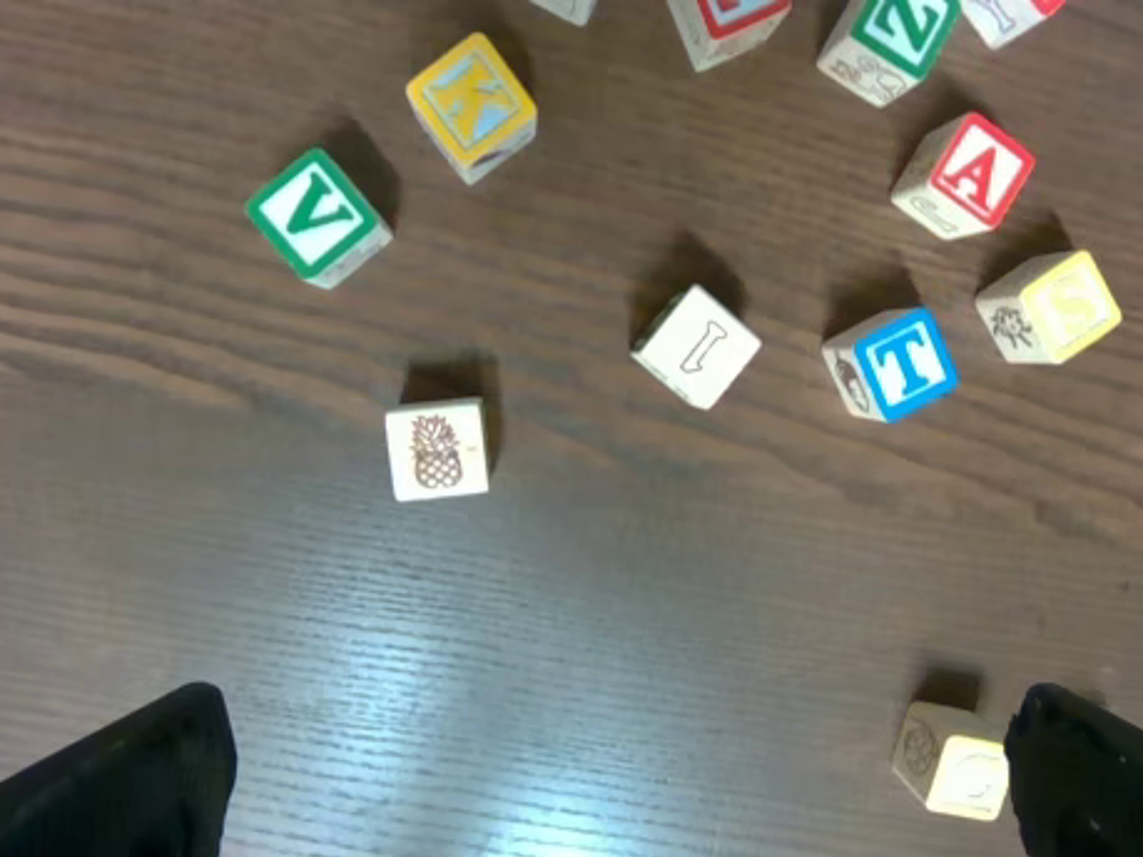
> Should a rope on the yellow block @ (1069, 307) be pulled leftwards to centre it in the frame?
yes
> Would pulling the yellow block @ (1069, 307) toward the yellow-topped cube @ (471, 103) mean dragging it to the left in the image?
yes
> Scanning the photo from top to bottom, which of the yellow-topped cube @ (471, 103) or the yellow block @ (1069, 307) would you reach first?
the yellow-topped cube
